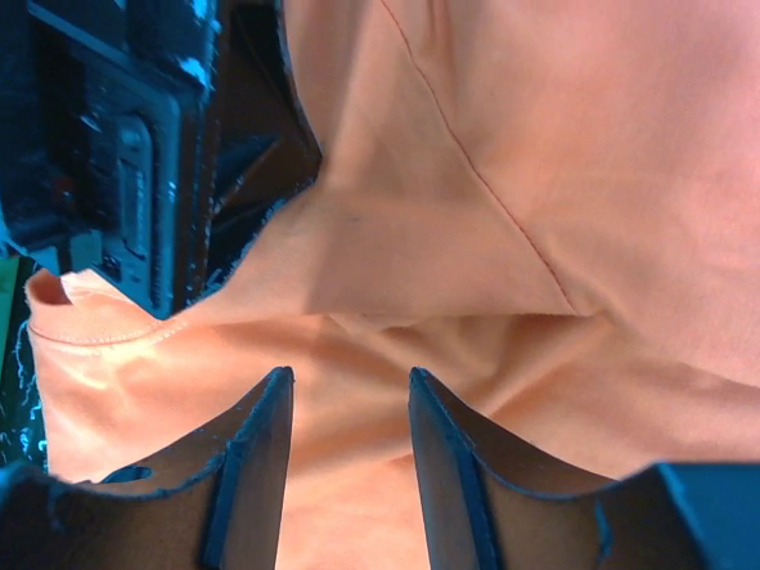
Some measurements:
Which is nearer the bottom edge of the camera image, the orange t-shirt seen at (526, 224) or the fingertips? the fingertips
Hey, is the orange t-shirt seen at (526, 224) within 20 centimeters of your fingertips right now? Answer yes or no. yes
